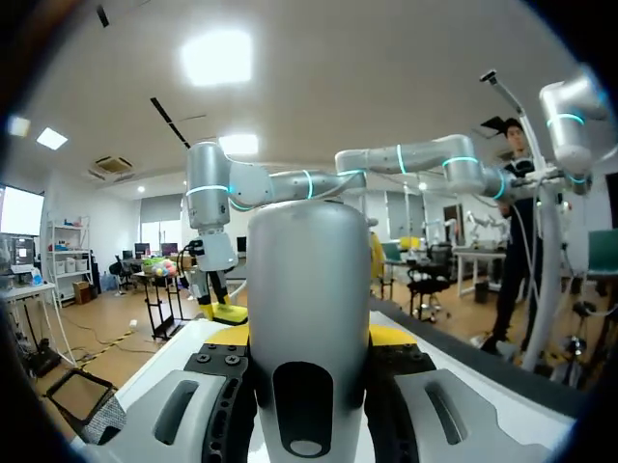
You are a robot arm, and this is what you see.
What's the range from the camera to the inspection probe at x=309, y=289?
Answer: 6.7 cm
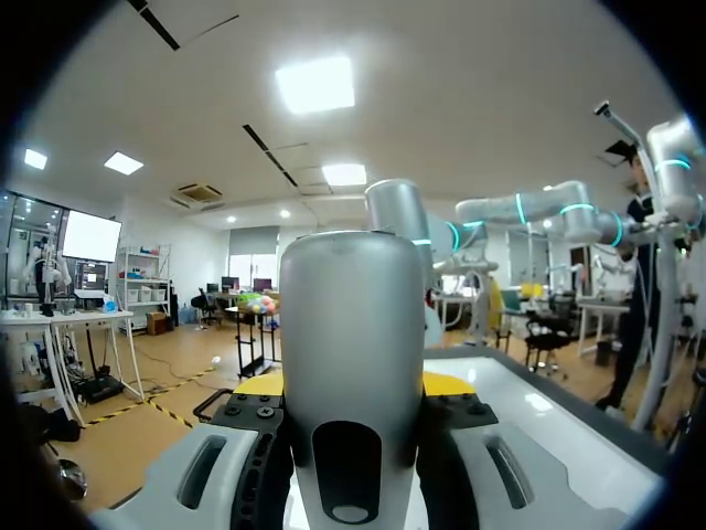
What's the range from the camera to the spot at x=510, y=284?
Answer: 431.3 cm
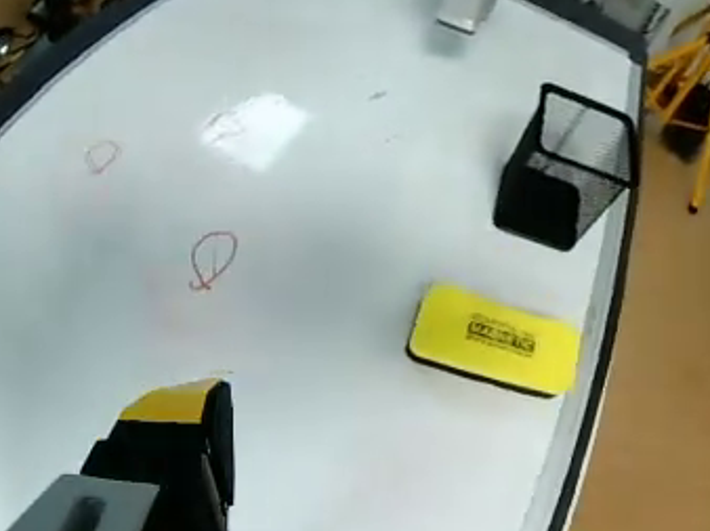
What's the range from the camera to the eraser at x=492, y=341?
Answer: 26.6 cm
